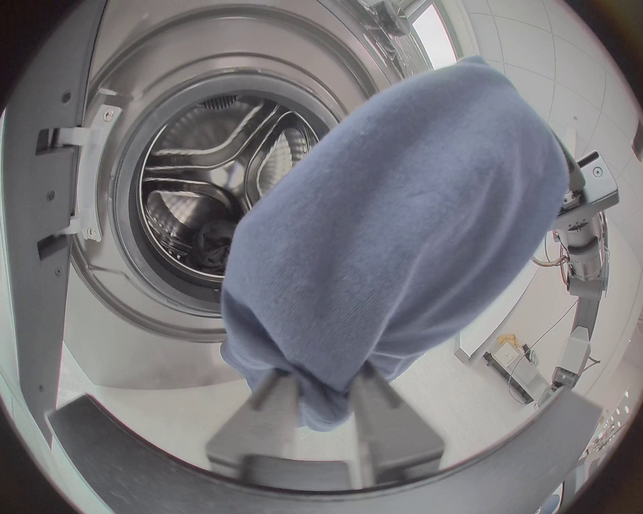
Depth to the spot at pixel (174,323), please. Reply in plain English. It's roughly 0.215 meters from the lens.
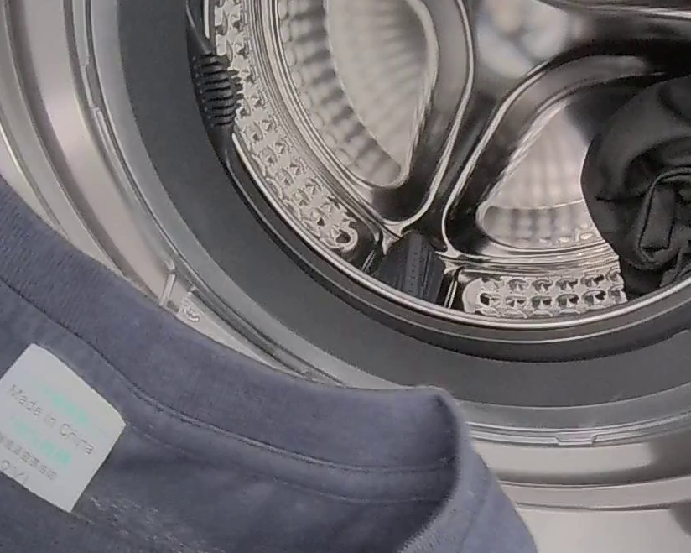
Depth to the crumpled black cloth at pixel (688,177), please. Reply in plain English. It's roughly 0.214 meters from the lens.
